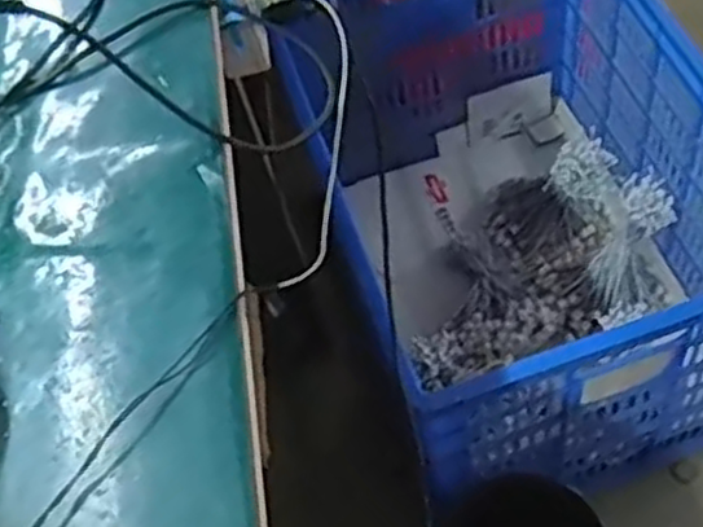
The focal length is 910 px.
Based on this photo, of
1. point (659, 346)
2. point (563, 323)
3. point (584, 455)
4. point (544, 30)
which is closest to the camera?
point (659, 346)

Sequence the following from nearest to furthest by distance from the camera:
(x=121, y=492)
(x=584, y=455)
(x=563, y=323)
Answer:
1. (x=121, y=492)
2. (x=584, y=455)
3. (x=563, y=323)

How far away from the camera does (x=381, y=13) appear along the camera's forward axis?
4.442 ft

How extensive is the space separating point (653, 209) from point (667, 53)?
19.6 cm

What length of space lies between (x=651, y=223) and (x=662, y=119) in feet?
0.446

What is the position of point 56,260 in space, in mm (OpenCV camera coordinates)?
(-190, 0, 622)

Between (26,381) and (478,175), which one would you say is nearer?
(26,381)

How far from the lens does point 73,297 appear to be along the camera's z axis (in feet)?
1.985

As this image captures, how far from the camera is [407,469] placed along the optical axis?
4.003ft

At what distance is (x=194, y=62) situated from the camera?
72.0 cm

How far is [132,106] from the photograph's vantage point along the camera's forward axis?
2.208 feet

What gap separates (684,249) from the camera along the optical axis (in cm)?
122.0

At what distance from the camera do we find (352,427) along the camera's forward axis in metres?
1.236

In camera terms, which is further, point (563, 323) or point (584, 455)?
point (563, 323)

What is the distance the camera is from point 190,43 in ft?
2.404

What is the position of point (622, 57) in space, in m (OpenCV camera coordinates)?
(0.375, -0.283, 1.236)

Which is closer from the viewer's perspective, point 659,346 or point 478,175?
point 659,346

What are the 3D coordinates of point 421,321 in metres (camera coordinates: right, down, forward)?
(0.103, 0.084, 1.297)

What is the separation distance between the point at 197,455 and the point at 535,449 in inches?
23.26

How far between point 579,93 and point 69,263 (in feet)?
3.286

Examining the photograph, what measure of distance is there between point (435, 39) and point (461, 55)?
0.051 metres

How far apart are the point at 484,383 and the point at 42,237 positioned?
40.4 cm

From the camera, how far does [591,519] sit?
97.3 cm
